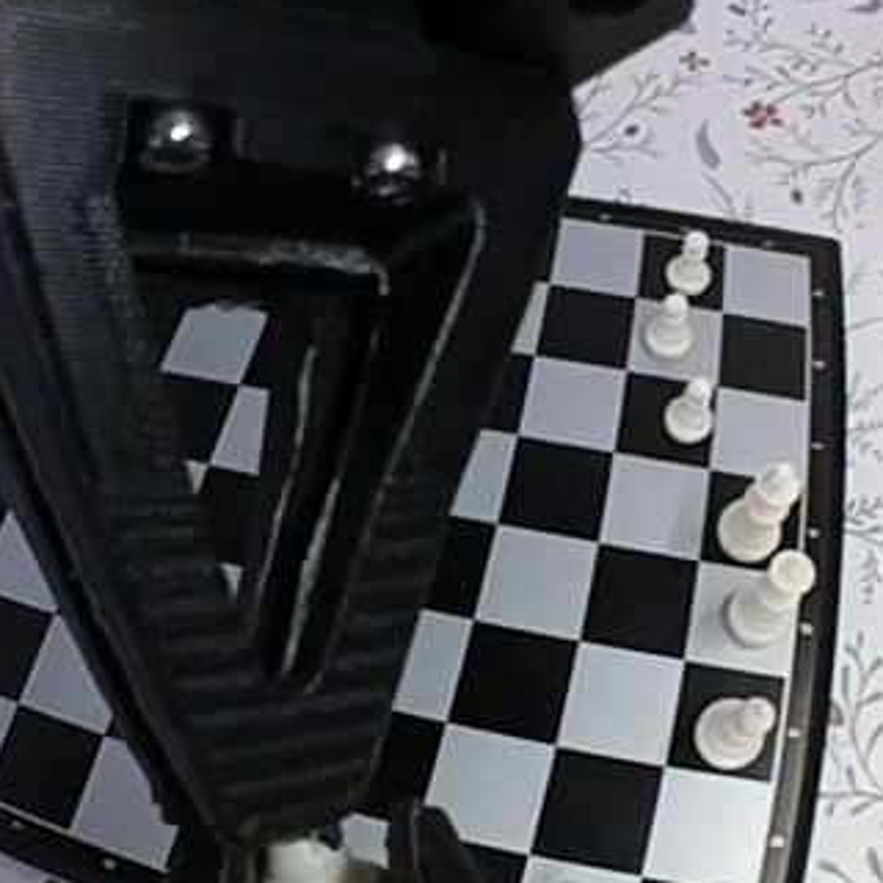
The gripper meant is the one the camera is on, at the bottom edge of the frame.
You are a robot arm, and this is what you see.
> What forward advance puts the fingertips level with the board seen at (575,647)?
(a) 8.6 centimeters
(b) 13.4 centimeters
(b)
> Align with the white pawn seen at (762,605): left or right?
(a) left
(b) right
(b)
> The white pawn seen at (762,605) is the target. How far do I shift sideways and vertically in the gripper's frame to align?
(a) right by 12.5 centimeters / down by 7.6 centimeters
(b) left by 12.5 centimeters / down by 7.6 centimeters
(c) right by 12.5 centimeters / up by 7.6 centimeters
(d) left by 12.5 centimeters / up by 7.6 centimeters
(a)
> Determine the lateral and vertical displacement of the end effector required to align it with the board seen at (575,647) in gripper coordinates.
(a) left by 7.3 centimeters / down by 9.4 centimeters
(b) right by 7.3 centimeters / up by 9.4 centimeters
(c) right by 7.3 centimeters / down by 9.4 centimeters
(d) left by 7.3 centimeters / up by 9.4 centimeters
(c)
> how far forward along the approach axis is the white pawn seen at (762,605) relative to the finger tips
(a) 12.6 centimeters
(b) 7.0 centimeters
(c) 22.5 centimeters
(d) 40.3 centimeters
(a)
